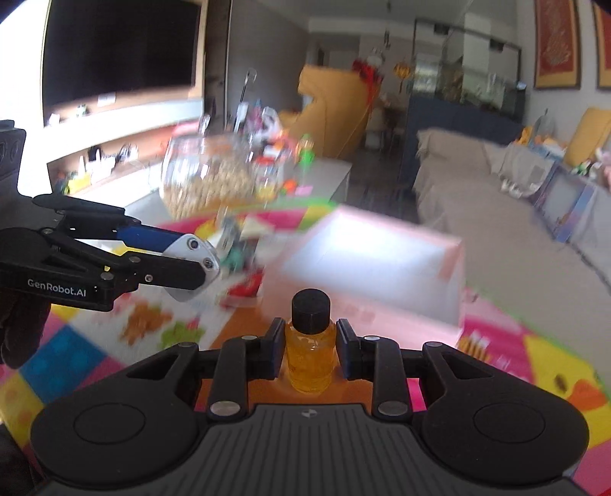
the pink box at 381,259 depth (from camera) = 0.4 metres
further back: the play mat at 535,343 or the spot at 495,303 = the spot at 495,303
the spot at 418,129 vs the spot at 334,163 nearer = the spot at 334,163
